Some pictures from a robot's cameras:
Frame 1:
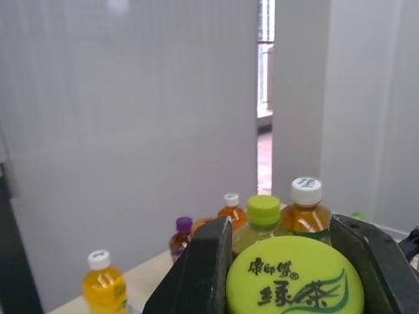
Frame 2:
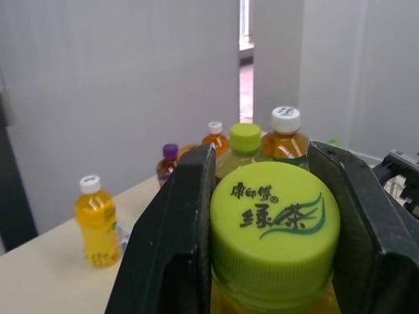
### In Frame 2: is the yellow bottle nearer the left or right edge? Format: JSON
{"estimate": "left"}

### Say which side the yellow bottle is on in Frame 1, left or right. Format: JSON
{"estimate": "left"}

